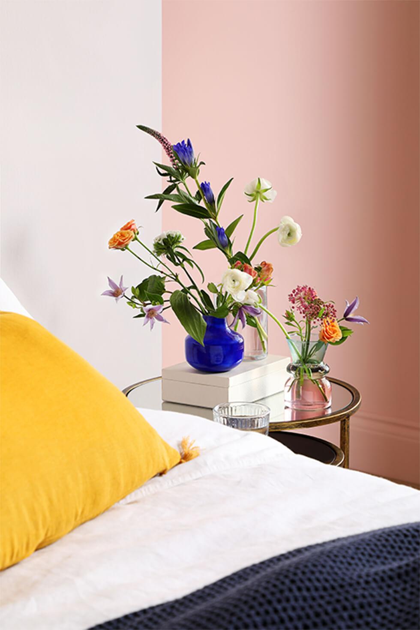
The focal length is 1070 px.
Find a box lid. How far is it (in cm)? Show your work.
Location: (230, 376)
Opposite edges: (162, 377), (289, 362)
Span in pixels = √((289 − 162)² + (377 − 362)²) = 128 px
Actual span ≈ 22.9 cm
Depth = focal length × actual span / span in pixels = 1070 × 22.9 / 128 = 191.4 cm
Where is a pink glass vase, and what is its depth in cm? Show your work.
Location: (307, 376)
Opposite edges: (306, 341), (308, 410)
Span in pixels = √((308 − 306)² + (410 − 341)²) = 69 px
Actual span ≈ 12.5 cm
Depth = focal length × actual span / span in pixels = 1070 × 12.5 / 69 = 193.8 cm
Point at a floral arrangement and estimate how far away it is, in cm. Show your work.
Location: (182, 261)
Opposite edges: (189, 140), (202, 344)
Span in pixels = √((202 − 189)² + (344 − 140)²) = 204 px
Actual span ≈ 36.3 cm
Depth = focal length × actual span / span in pixels = 1070 × 36.3 / 204 = 190.4 cm
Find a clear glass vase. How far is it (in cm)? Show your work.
Location: (253, 334)
Opposite edges: (252, 358), (261, 286)
Span in pixels = √((261 − 252)² + (358 − 286)²) = 73 px
Actual span ≈ 13.6 cm
Depth = focal length × actual span / span in pixels = 1070 × 13.6 / 73 = 199.3 cm
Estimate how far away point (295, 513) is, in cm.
131.9
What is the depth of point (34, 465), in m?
1.273
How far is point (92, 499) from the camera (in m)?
1.316
